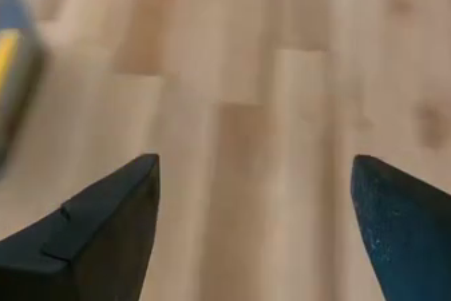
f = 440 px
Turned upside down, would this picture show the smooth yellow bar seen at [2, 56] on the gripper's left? no
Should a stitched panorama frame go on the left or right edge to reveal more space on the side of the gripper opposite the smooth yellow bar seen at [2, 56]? right
